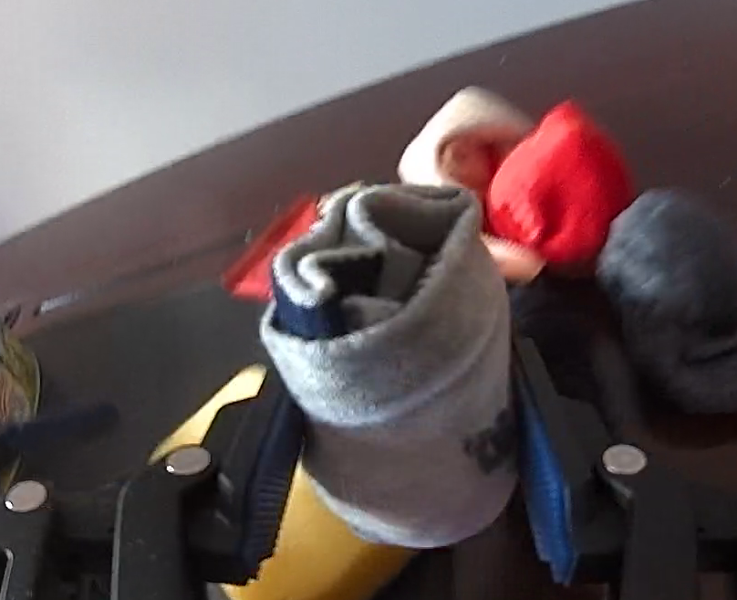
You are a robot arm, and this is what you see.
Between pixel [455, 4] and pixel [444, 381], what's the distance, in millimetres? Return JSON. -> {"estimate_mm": 485}
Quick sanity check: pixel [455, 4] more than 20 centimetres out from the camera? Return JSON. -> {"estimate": true}
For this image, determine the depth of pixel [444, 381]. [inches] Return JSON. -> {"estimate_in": 4.0}
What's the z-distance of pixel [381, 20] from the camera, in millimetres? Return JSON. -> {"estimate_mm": 492}
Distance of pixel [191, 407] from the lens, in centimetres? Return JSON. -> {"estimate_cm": 28.9}
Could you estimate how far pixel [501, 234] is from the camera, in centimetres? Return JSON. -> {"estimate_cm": 24.6}
